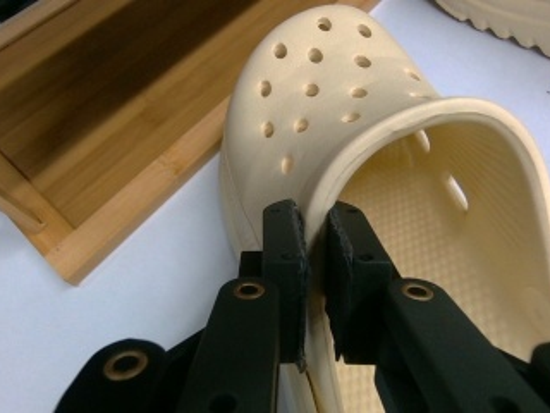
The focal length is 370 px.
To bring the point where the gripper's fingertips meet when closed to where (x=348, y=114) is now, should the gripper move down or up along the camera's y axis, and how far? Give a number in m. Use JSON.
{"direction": "up", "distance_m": 0.039}

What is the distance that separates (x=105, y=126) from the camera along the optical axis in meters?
0.238

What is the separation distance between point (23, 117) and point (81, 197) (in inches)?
3.42

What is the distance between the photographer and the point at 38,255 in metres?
0.204

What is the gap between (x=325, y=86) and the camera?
14.8cm

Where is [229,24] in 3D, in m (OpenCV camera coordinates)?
(-0.034, -0.134, 0.275)

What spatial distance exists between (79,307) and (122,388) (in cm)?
15.7

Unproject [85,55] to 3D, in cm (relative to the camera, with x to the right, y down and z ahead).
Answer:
(-14.0, -11.1, 27.4)

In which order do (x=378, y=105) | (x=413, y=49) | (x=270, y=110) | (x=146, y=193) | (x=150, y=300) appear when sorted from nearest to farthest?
1. (x=378, y=105)
2. (x=270, y=110)
3. (x=150, y=300)
4. (x=146, y=193)
5. (x=413, y=49)

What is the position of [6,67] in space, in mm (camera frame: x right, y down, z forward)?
(-200, -103, 276)

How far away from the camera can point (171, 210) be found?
208mm

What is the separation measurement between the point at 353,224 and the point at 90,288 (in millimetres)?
158

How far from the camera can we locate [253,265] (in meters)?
0.087

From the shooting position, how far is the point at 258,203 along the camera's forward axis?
5.36 inches

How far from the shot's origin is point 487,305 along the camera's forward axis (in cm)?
14.5

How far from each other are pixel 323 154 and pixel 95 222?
0.460ft

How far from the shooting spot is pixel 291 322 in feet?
0.259

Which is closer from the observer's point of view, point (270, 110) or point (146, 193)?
point (270, 110)

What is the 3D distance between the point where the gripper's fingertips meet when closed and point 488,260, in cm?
7.6

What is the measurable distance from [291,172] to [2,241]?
0.182 meters

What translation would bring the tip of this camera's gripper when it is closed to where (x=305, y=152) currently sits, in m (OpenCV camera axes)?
(0.000, -0.026, 0.016)

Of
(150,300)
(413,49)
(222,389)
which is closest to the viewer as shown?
(222,389)

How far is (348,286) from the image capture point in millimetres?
76

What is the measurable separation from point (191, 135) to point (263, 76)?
0.242 ft

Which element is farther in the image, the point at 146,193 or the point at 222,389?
the point at 146,193

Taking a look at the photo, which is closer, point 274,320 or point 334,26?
point 274,320

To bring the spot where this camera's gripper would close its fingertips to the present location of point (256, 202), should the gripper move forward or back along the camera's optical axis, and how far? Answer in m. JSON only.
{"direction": "forward", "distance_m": 0.024}
